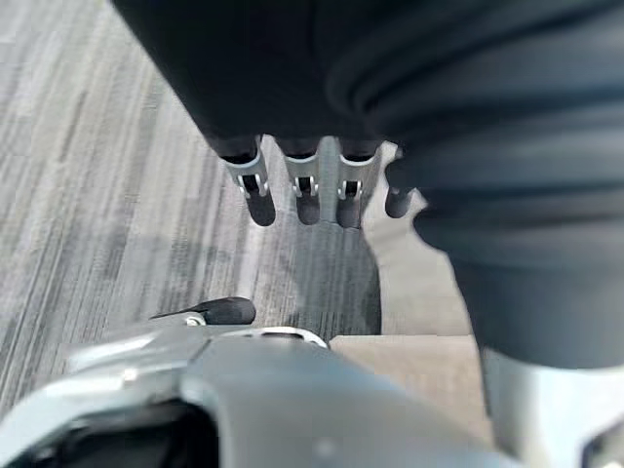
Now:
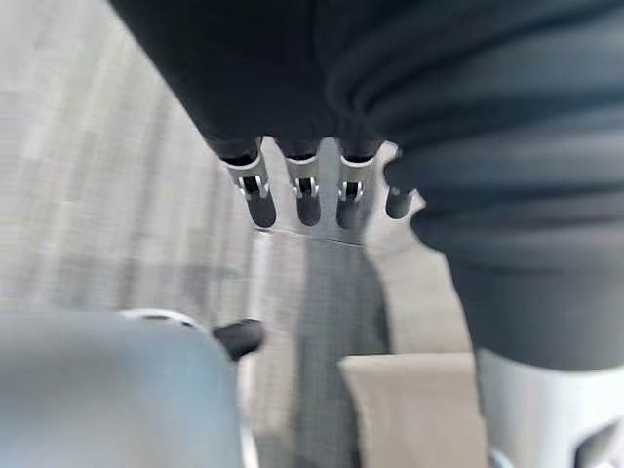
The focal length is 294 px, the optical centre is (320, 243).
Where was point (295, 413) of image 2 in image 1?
hidden
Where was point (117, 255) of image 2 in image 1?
[106, 221]
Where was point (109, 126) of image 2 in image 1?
[103, 85]
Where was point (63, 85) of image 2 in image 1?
[57, 39]
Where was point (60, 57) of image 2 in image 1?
[56, 10]
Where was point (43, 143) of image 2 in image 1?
[34, 100]
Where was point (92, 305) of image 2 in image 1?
[78, 269]
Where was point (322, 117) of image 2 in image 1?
on the gripper
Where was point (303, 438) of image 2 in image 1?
hidden
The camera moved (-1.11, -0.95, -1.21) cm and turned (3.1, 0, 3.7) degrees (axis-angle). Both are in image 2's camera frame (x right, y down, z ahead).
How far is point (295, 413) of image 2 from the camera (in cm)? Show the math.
Same point in image 1: hidden, so can't triangulate
Depth: about 52.8 cm
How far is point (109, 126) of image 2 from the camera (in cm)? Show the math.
Same point in image 1: (103, 85)
Lens distortion: small
With the camera's turn undone = (103, 85) rotated by (-3.1, 0, -3.7) degrees = (100, 119)
Parallax in x = 100 - 109 = -9 px, too small to triangulate
Depth: about 57.9 cm
